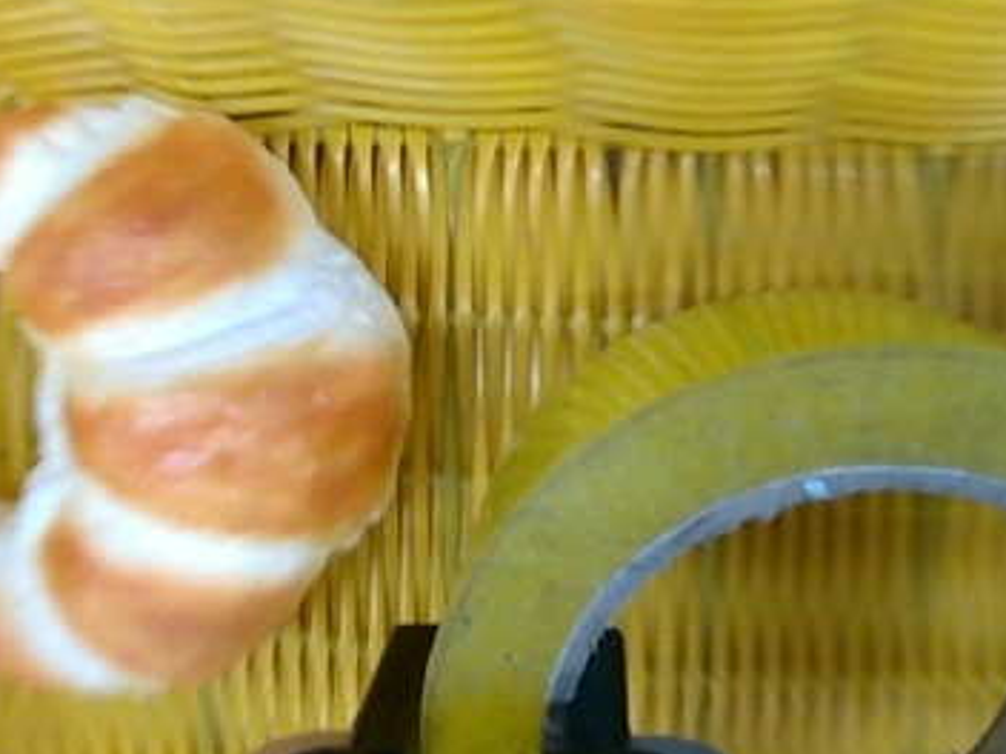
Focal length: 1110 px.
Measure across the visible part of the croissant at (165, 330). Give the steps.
True size ≈ 9.4 cm
Endpoints: (161, 690), (169, 108)
Apparent size = √((169 - 161)² + (690 - 108)²) = 582 px
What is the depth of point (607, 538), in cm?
12.8
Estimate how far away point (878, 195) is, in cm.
20.5
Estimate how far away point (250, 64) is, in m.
0.18
